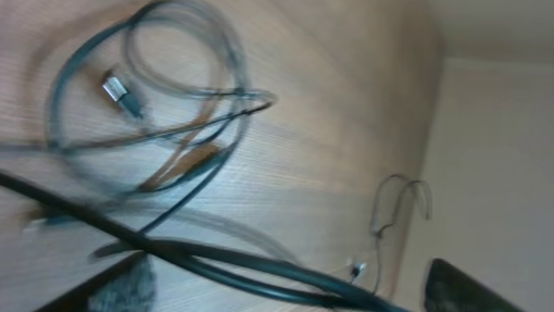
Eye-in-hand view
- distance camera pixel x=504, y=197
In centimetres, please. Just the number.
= 80.7
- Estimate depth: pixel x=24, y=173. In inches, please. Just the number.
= 6.8
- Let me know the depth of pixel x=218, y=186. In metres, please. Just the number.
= 0.288
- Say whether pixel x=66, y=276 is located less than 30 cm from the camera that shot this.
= yes
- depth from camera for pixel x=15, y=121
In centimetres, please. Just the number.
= 16.6
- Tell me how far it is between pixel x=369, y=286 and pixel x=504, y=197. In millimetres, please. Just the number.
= 399
